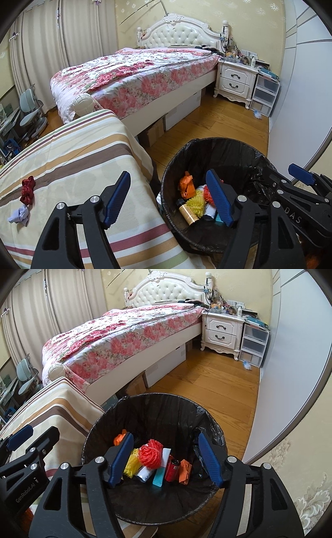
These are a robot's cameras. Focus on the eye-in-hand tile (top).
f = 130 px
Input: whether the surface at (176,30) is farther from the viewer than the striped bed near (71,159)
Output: yes
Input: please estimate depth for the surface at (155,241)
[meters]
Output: 0.104
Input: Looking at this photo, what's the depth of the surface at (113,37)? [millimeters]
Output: 2244
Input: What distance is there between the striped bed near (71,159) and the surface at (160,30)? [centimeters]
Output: 263.2
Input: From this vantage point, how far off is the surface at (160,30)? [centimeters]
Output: 187.0
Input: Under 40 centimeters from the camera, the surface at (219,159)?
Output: yes
